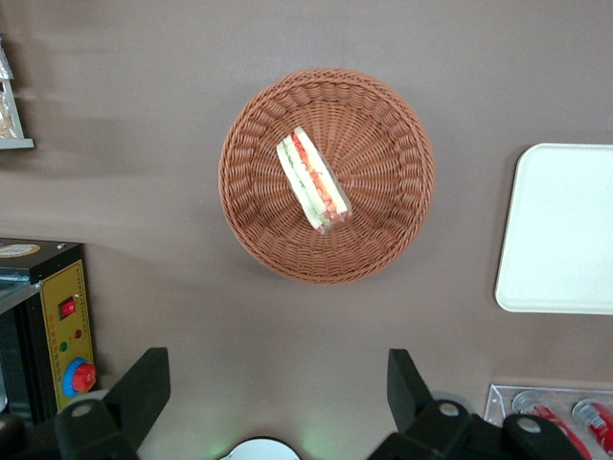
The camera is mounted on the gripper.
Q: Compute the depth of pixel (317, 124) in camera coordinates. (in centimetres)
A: 52.3 centimetres
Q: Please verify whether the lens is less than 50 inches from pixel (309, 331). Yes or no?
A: Yes
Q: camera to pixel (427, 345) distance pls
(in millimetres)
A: 631 millimetres
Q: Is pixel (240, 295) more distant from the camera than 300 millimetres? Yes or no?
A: Yes
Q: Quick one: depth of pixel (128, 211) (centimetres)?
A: 58.1 centimetres
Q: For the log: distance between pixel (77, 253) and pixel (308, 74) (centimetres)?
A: 44.6 centimetres
